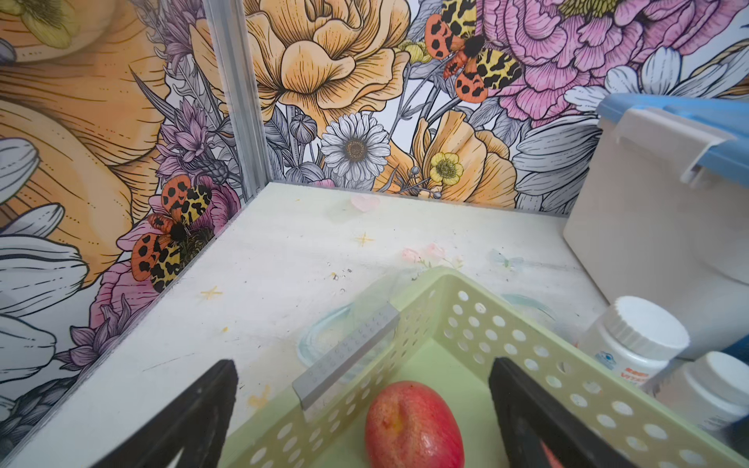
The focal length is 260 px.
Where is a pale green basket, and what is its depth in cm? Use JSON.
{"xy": [458, 327], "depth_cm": 22.0}
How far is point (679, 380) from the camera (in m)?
0.199
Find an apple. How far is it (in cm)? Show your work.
Pixel: (412, 433)
Endpoints: (366, 424), (457, 424)
Span in the image = 457 - 366 = 91 px
True span ≈ 5.5 cm
Depth = focal length · true span / span in the image = 260 · 5.5 / 91 = 15.7 cm
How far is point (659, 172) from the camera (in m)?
0.233
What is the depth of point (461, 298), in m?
0.210
